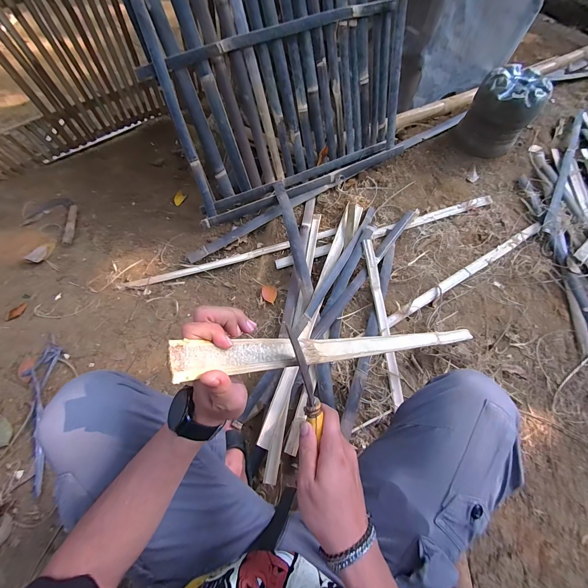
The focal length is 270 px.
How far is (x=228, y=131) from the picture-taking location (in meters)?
0.936

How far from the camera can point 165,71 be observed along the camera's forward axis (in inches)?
30.92

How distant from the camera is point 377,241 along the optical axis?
100.8 centimetres

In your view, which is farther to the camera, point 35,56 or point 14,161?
point 14,161

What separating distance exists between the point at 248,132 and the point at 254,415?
3.087ft

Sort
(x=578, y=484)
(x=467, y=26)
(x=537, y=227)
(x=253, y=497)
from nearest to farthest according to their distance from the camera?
1. (x=253, y=497)
2. (x=578, y=484)
3. (x=537, y=227)
4. (x=467, y=26)

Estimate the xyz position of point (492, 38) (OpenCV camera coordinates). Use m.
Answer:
(1.000, -1.287, 1.367)

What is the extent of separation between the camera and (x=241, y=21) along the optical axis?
0.796 m

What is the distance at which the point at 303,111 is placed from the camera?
985mm

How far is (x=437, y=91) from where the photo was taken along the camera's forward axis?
140.1 centimetres

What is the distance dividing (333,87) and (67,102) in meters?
1.155

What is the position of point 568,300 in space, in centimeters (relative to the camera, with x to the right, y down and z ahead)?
(91.2, 2.2, 90.1)

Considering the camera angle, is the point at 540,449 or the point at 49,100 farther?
the point at 49,100

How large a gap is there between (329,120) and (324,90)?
0.314ft

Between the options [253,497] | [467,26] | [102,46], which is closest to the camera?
[253,497]

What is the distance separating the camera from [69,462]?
324 mm

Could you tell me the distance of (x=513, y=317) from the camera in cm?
87.3

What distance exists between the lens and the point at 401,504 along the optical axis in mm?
397

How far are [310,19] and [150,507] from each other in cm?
123.4

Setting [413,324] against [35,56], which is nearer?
[413,324]

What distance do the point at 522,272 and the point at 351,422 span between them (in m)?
0.793

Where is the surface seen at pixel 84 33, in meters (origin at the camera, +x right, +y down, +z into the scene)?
(-0.803, -1.000, 1.043)

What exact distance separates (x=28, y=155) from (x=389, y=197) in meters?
1.652
